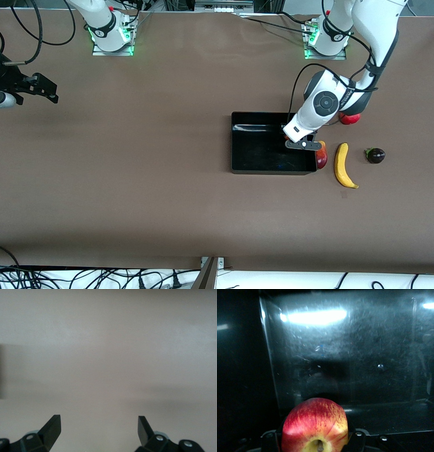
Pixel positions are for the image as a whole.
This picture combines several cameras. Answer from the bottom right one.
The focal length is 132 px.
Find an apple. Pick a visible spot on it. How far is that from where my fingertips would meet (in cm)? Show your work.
Where the fingertips would meet: at (318, 421), depth ≈ 16.4 cm
Apple: at (314, 425), depth ≈ 11.9 cm
Forward = object depth - fingertip depth = 11.9 - 16.4 = -4.5 cm
Right of the fingertips ≈ 0.0 cm
Down from the fingertips ≈ -1.4 cm
Distance = sqrt(forward^2 + right^2 + down^2) = sqrt((-4.5)^2 + 0.0^2 + (-1.4)^2) = 4.7 cm
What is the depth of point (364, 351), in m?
0.17
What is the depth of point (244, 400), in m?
0.13
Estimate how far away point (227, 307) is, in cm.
11.3
